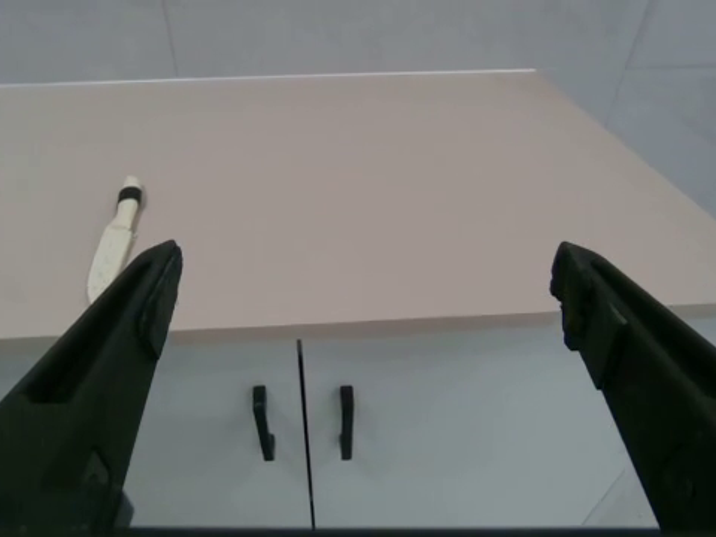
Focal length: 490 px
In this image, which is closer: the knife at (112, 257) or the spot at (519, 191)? knife at (112, 257)
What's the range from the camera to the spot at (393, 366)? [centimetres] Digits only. 43.3
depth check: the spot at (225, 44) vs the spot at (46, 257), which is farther spot at (225, 44)
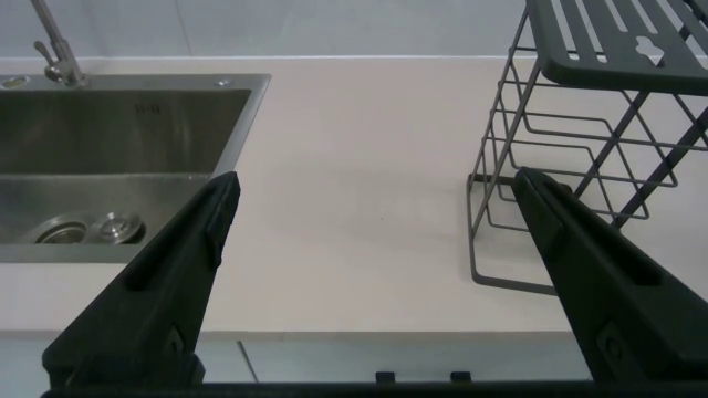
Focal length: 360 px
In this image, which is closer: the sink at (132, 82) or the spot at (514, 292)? spot at (514, 292)
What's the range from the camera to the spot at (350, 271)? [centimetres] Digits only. 33.2
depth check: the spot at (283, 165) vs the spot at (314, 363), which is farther spot at (283, 165)
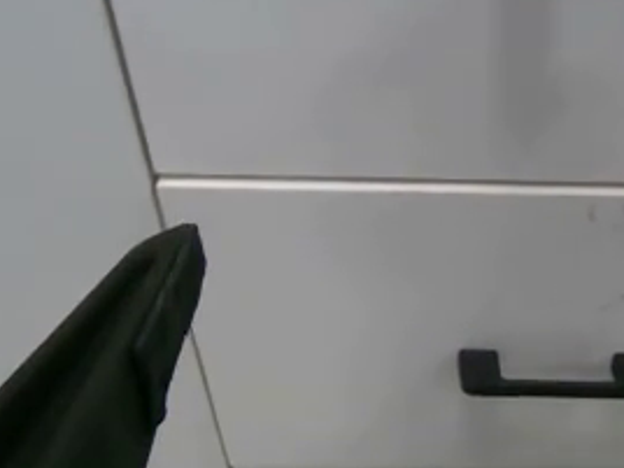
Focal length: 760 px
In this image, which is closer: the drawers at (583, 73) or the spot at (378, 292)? drawers at (583, 73)
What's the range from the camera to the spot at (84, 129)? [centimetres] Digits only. 31.7
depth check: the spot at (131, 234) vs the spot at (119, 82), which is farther spot at (131, 234)
